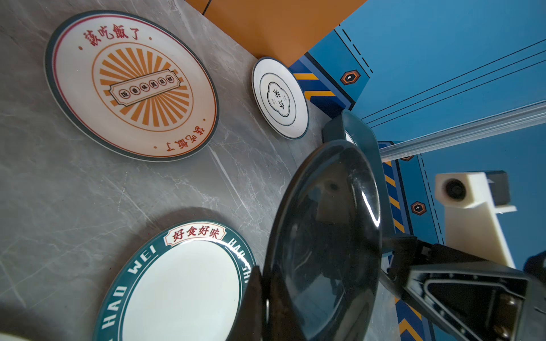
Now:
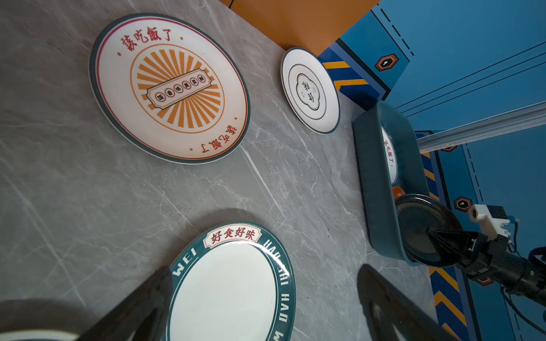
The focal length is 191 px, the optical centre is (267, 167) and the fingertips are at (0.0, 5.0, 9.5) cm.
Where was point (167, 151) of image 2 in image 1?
[129, 148]
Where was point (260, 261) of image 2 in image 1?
[224, 260]
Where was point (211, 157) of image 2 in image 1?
[176, 155]
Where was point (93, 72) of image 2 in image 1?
[49, 63]
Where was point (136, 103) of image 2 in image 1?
[97, 98]
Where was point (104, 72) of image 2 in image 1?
[62, 64]
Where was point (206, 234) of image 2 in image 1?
[166, 232]
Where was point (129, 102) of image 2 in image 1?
[89, 96]
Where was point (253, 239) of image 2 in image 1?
[217, 237]
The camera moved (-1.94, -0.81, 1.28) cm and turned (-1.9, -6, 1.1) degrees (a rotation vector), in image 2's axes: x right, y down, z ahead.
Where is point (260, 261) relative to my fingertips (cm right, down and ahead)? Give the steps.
Match in image 1: (224, 260)
Lens distortion: small
Corrected for the turn = (224, 260) rotated by (1.9, 6, -1.1) degrees = (247, 251)
Parallax in x = 247 − 260 = -13 px
Pixels from centre = 247 − 267 = -20 px
Depth = (focal length × move right − pixels from centre × move ahead) / parallax = (191 × (-1.94) − (-20) × 1.28) / (-13) = (-370.54 − (-25.6)) / (-13) = -344.94 / (-13) = 26.5 cm
Right of the camera ≈ -0.8 cm
Down from the camera ≈ 12.2 cm
From the fingertips = (right, down, depth) − fingertips = (-0.8, 12.2, 26.5) − (0.0, 5.0, 9.5) = (-0.8, 7.2, 17.0) cm
Is that point where the fingertips would close? no
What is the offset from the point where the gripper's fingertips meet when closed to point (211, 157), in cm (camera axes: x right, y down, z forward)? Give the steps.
Match in image 1: (176, 155)
Lens distortion: small
Corrected for the turn = (176, 155) rotated by (1.9, 6, -1.1) degrees = (199, 151)
Parallax in x = 199 − 211 = -12 px
Pixels from centre = 199 − 267 = -68 px
Depth = (focal length × move right − pixels from centre × move ahead) / parallax = (191 × (-1.94) − (-68) × 1.28) / (-12) = (-370.54 − (-87.04)) / (-12) = -283.5 / (-12) = 23.6 cm
Right of the camera = (x − centre x) × depth / focal length = (211 − 267) × 23.6 / 191 = -6.9 cm
Down from the camera = (y − centre y) × depth / focal length = (157 − 167) × 23.6 / 191 = -1.2 cm
From the fingertips = (right, down, depth) − fingertips = (-6.9, -1.2, 23.6) − (0.0, 5.0, 9.5) = (-6.9, -6.2, 14.1) cm
Is that point where the fingertips would close? no
